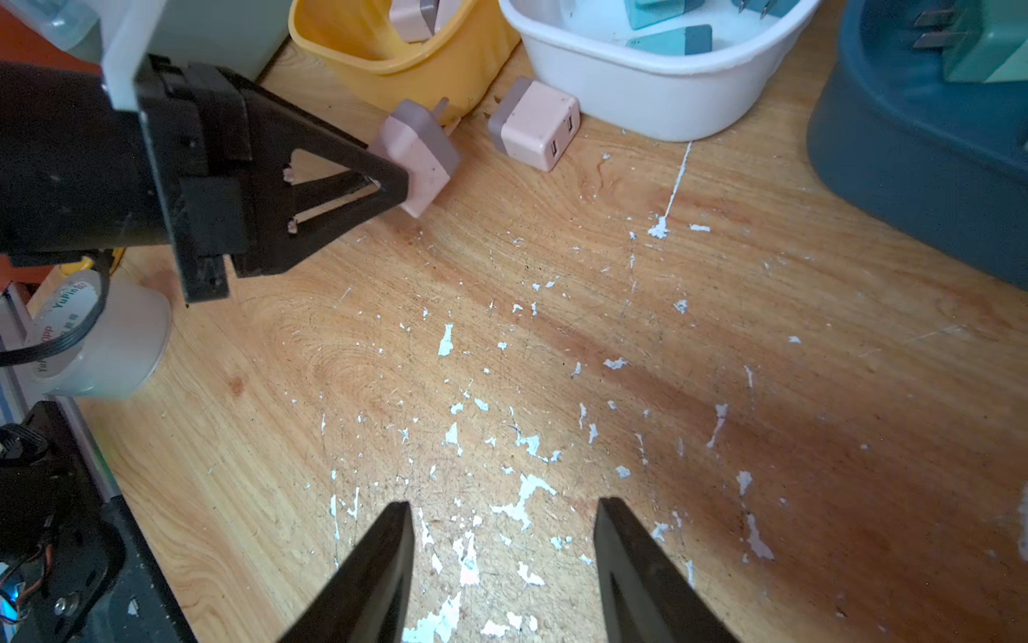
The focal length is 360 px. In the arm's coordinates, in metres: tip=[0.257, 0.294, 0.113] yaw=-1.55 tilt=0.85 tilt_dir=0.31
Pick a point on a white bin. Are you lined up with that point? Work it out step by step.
White bin: pixel (665, 97)
Spot straight below the gripper: (564, 486)
Error right in the picture ≈ 0.066 m
Error up in the picture ≈ 0.171 m
Picture right, in the arm's axes = (cos(yaw), sin(yaw)) = (cos(-1.55), sin(-1.55)) = (0.021, -1.000)
Picture up, in the arm's axes = (-sin(yaw), cos(yaw)) = (1.000, 0.021)
Move = error right × picture right + error up × picture up = 0.066 × (0.021, -1.000) + 0.171 × (1.000, 0.021) = (0.172, -0.062) m
Target = tip + move = (0.257, 0.294) + (0.172, -0.062) = (0.429, 0.232) m
Distance to move = √(0.172² + (-0.062)²) = 0.183 m
Lined up (within 0.02 m)? 0.183 ≥ 0.02, so no
